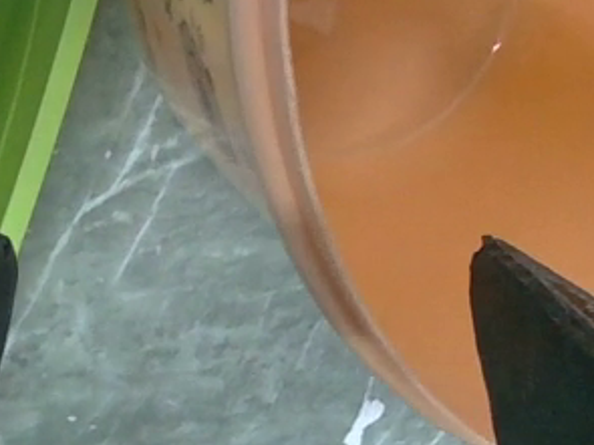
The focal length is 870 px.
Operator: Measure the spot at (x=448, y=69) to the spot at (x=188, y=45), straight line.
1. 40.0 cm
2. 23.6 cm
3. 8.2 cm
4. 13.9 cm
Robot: 2
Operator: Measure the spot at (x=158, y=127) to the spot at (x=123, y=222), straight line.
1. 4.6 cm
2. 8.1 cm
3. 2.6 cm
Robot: 1
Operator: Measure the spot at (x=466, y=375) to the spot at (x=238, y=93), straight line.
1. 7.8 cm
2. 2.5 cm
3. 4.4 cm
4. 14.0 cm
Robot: 1
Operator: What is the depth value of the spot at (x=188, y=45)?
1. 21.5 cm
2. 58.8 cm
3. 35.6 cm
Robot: 1
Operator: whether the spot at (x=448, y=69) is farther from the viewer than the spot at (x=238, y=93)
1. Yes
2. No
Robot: 1
